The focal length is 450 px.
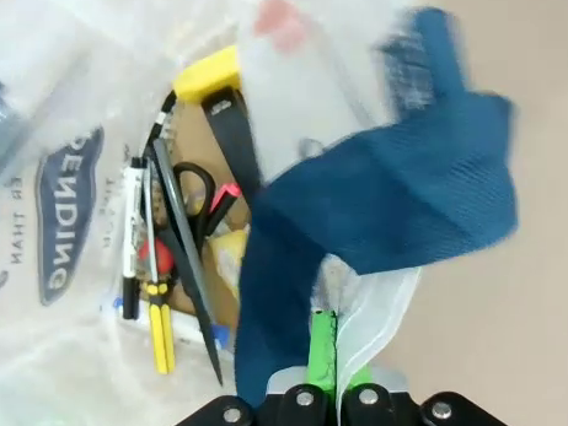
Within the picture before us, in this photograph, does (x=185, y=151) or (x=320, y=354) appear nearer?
(x=320, y=354)

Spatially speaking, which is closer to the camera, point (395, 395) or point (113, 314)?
point (395, 395)

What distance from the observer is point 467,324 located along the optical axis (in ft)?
1.171

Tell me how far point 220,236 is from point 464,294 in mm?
212

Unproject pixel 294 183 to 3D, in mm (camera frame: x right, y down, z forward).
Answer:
(3, -8, 127)

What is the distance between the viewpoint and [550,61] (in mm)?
354

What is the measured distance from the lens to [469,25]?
36.1cm

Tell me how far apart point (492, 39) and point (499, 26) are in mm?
18

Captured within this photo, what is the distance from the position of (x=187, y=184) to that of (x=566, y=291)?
35.7 centimetres

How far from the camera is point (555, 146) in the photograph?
353 millimetres

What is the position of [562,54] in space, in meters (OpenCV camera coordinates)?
(0.266, -0.155, 0.353)

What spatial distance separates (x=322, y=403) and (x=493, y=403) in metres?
0.341

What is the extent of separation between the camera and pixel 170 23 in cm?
37.7

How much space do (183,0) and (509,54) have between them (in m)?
0.304

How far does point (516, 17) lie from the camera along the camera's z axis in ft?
1.176

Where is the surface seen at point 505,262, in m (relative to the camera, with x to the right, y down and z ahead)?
(0.194, 0.042, 0.355)

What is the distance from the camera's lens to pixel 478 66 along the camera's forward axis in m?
0.359

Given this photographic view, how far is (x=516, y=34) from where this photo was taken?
358mm

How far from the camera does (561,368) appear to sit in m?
0.348
